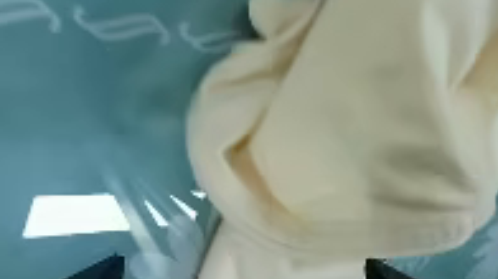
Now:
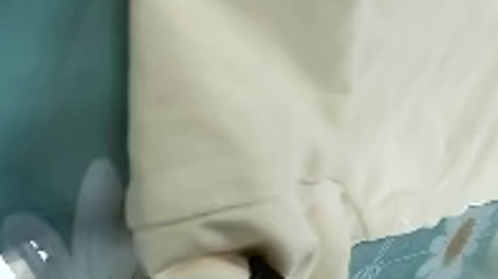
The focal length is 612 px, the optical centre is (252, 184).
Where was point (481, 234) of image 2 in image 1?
out of view
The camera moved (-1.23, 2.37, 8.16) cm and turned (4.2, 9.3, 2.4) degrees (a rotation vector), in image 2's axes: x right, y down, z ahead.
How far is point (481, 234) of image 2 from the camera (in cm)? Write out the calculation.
In image 1: out of view, so can't triangulate
Depth: about 47.2 cm
